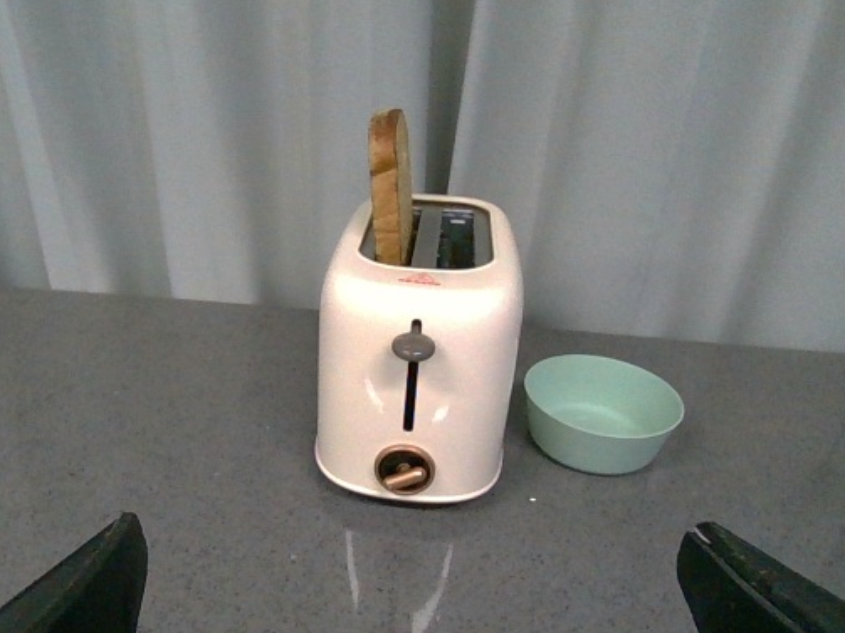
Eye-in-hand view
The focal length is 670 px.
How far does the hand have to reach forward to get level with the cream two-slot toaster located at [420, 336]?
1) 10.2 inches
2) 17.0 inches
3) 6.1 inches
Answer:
1
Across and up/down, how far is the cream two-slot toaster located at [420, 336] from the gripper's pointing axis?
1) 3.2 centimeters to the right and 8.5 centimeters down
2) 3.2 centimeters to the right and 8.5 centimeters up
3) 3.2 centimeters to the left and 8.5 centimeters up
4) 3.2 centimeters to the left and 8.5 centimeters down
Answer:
1
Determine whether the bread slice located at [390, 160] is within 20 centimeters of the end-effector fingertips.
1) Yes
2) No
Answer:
2
